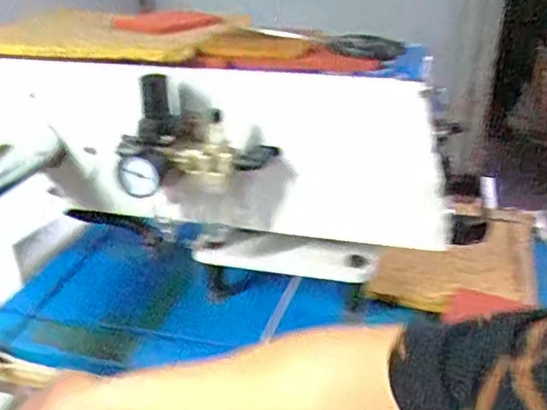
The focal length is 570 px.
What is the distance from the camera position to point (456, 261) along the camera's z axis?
67.0 centimetres

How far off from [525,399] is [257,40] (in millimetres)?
416

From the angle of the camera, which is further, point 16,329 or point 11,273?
point 11,273

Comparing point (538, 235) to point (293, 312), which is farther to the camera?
point (538, 235)

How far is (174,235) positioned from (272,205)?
0.107m

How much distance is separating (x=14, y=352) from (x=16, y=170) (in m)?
0.198

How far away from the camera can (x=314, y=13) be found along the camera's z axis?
2.002 ft

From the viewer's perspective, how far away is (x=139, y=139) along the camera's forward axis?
51.5cm

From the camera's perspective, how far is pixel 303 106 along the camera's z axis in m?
0.537

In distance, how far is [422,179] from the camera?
1.922 ft

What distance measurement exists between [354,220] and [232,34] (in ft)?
0.832

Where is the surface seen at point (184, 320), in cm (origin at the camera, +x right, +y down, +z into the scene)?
(-10.4, 13.5, 65.7)

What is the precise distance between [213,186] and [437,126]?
209 mm

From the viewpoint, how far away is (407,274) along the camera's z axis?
674 mm

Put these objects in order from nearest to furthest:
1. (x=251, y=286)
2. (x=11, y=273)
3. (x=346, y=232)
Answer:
(x=251, y=286)
(x=346, y=232)
(x=11, y=273)

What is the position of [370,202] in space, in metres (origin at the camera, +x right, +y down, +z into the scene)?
(0.109, -0.003, 0.636)

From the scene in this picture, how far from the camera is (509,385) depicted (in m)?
0.255

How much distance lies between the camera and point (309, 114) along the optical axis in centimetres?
54.3

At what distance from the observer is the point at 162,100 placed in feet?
1.710

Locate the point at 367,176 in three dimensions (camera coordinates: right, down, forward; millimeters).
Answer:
(100, -30, 600)

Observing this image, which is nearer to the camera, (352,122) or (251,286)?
(352,122)

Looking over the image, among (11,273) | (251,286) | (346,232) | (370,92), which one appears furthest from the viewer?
(11,273)

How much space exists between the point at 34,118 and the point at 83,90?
7.3 cm
